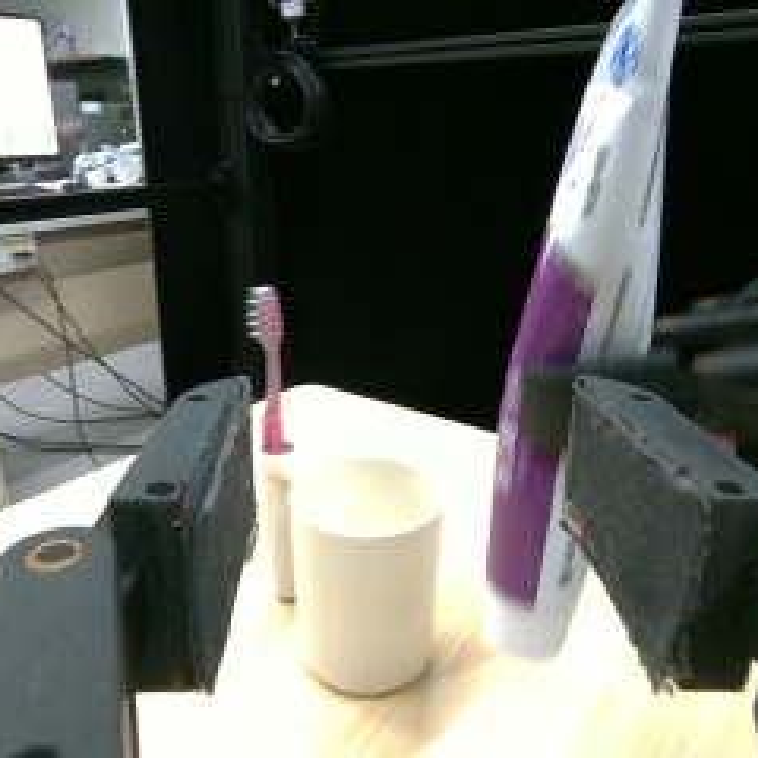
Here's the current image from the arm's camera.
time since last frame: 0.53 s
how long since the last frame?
0.53 s
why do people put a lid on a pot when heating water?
A lid traps heat and steam, so the water boils faster.
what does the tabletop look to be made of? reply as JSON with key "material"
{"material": "wood"}
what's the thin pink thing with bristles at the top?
a toothbrush
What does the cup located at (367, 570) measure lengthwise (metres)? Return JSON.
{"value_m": 0.114}
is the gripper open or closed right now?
The gripper is open, with a wide gap between its jaws.
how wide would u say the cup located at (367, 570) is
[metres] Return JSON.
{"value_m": 0.065}
